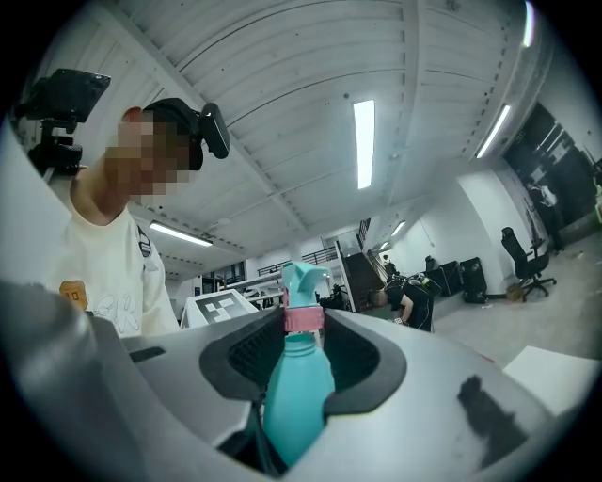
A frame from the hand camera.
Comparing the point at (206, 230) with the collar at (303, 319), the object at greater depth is the point at (206, 230).
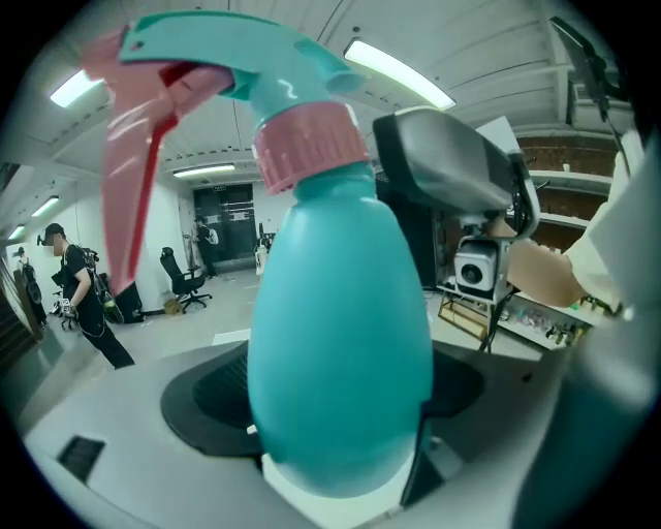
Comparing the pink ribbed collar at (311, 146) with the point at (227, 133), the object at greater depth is the point at (227, 133).
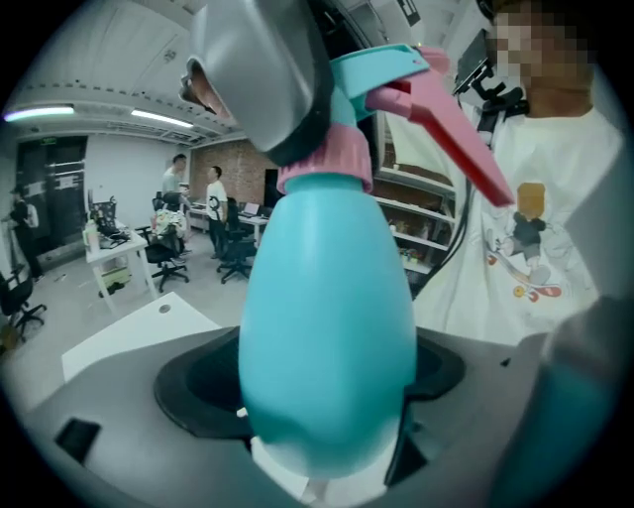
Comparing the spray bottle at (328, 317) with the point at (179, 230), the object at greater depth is the point at (179, 230).
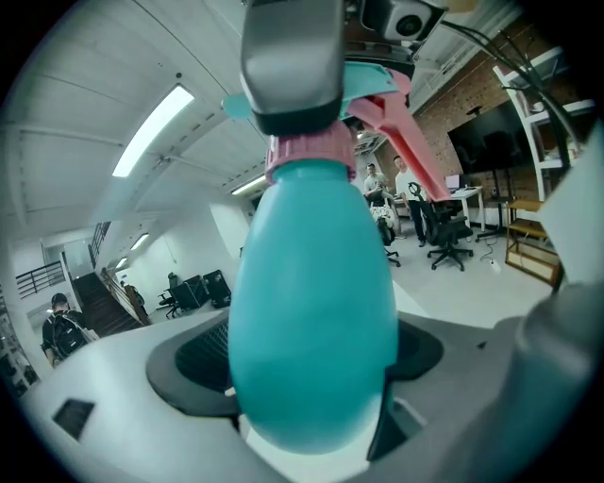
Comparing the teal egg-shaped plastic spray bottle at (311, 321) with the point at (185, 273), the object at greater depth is the point at (185, 273).
